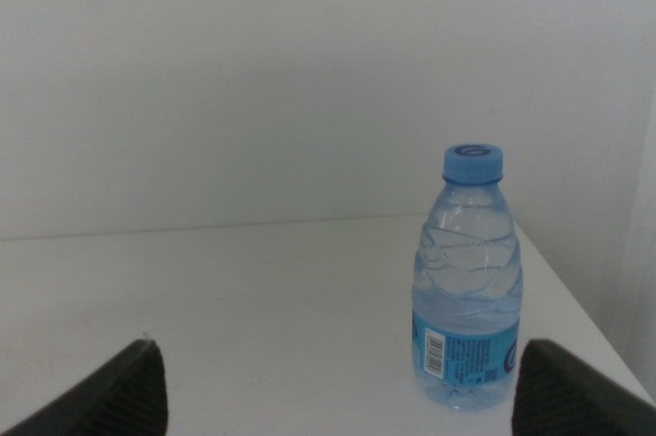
What distance is the bottle near (467, 279) from the camera at? Reply in plain English. Answer: Looking through the camera, the bottle near (467, 279) is about 335 mm away.
Looking at the picture, what's the actual width of the bottle near (467, 279)? Reply in plain English. Answer: The bottle near (467, 279) has a width of 63 mm.
Before I go further, how long is the bottle near (467, 279)? Reply in plain English. Answer: Lengthwise, the bottle near (467, 279) comes in at around 165 mm.
